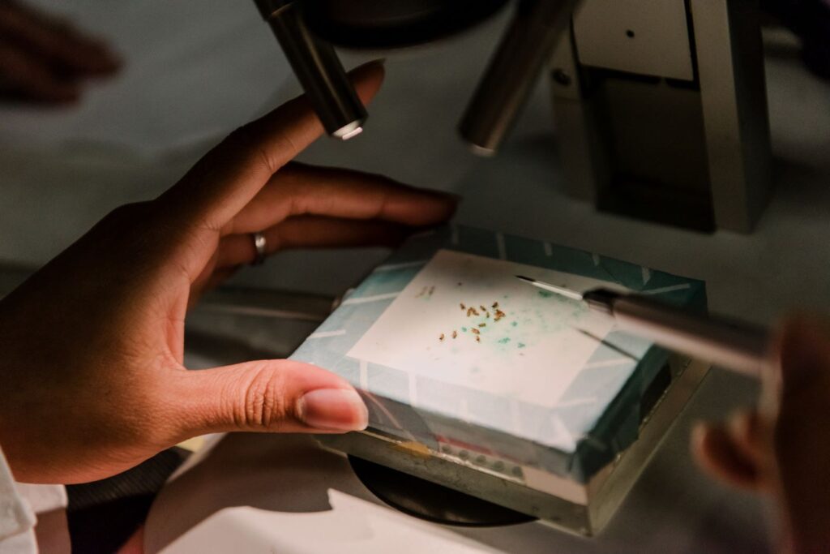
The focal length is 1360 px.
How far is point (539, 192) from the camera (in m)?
0.56
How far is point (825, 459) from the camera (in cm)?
34.6
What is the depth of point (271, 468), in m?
0.48
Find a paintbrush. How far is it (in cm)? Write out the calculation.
Pixel: (678, 327)
Edges: (519, 275), (767, 357)
Size in pixels = sqrt((767 - 519)^2 + (357 - 275)^2) = 261 px
True size ≈ 7.8 cm
Depth = focal length * true size / size in pixels = 1360 * 7.8 / 261 = 40.6 cm
